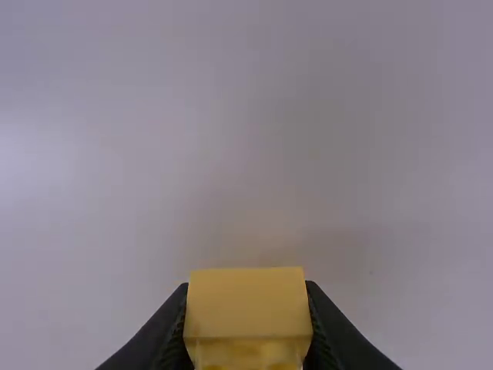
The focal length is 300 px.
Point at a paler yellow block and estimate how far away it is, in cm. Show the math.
Pixel: (247, 317)
Edges: (186, 318), (310, 318)
Size in pixels = 310 - 186 = 124 px
Real size ≈ 3.1 cm
Depth = focal length × real size / size in pixels = 300 × 3.1 / 124 = 7.5 cm
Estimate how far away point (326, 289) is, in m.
0.114
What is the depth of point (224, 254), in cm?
11.4
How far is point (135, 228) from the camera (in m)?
0.114
